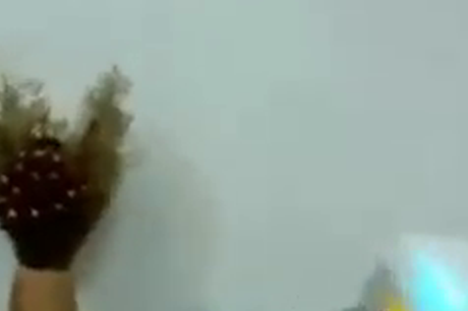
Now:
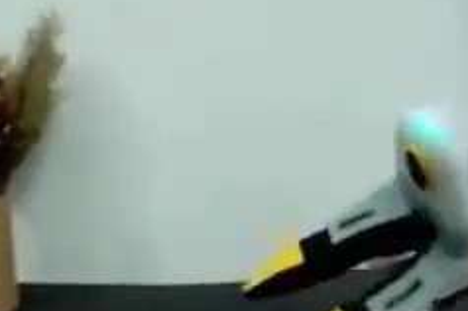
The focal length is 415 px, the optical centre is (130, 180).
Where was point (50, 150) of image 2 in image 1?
[118, 221]
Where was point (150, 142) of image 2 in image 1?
[225, 211]
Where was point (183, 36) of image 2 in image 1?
[254, 95]
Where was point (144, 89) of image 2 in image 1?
[217, 153]
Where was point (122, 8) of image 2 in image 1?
[188, 68]
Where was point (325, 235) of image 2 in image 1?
moved
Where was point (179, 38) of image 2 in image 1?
[250, 97]
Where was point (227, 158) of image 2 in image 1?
[307, 224]
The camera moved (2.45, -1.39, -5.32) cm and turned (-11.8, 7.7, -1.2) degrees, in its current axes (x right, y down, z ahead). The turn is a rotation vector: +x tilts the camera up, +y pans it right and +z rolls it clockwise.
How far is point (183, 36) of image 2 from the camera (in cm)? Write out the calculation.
Same point in image 1: (254, 95)
Lens distortion: too large to triangulate
Depth: about 59.4 cm
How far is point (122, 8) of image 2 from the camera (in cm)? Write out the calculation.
Same point in image 1: (188, 68)
Lens distortion: too large to triangulate
Depth: about 57.9 cm
